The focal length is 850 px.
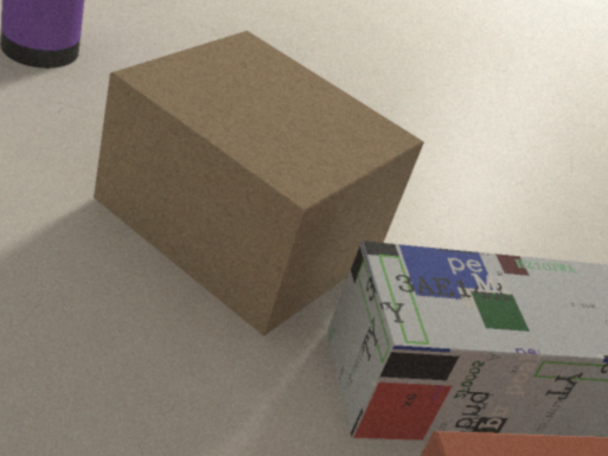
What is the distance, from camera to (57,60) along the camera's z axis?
0.61m

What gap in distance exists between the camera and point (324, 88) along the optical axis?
19.83 inches

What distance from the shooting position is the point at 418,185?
614 millimetres

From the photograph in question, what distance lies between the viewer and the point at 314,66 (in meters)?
0.71

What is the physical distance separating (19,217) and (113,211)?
0.05m

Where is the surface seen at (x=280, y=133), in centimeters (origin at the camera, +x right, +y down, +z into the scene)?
(-1.3, -5.1, 45.4)

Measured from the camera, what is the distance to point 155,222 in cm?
48.3

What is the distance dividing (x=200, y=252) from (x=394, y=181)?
4.56 inches

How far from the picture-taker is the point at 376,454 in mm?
421

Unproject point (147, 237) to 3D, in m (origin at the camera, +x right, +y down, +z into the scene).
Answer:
(-0.090, 0.005, 0.493)

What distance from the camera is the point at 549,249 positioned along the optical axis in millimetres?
593

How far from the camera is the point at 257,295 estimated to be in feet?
1.48

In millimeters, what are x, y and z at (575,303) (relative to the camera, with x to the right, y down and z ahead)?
(139, 39, 439)

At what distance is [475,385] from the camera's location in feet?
1.35
